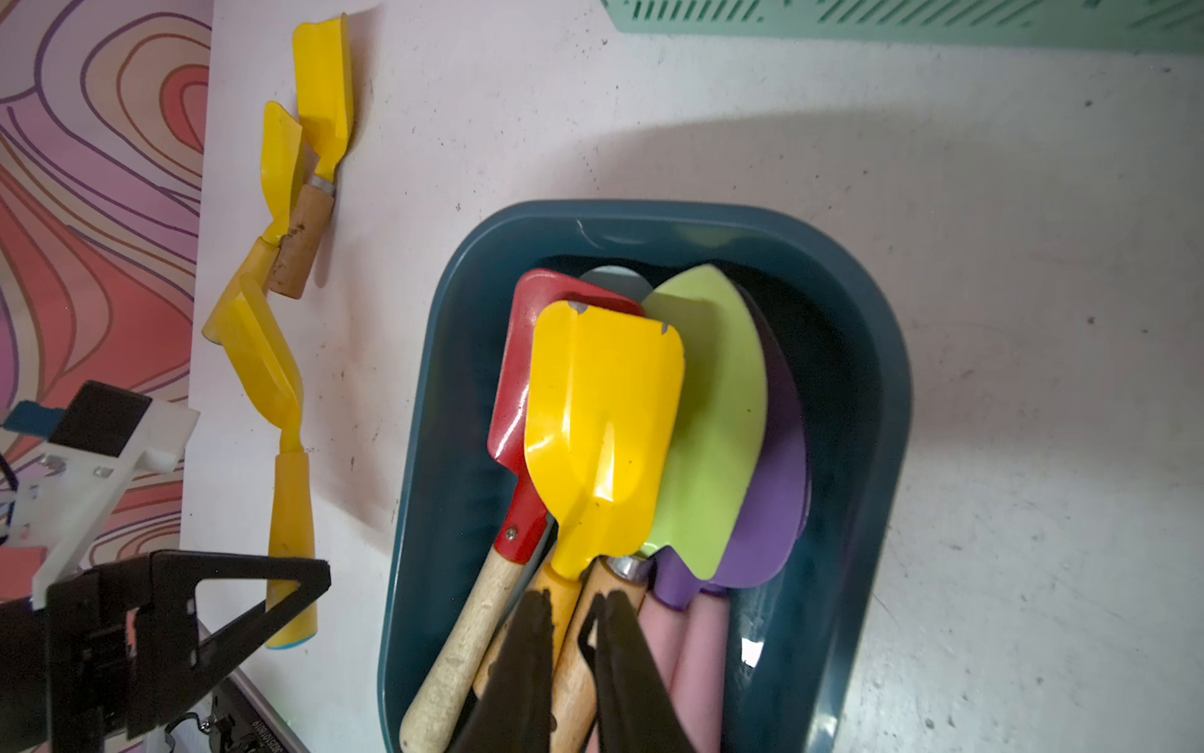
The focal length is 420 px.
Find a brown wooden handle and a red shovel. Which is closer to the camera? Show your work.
Brown wooden handle: at (315, 202), depth ~ 31.8 cm
Red shovel: at (428, 725), depth ~ 17.8 cm
Depths: 17.8 < 31.8
Closer: red shovel
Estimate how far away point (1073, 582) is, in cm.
12.8
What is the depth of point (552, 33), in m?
0.228
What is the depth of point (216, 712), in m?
0.412
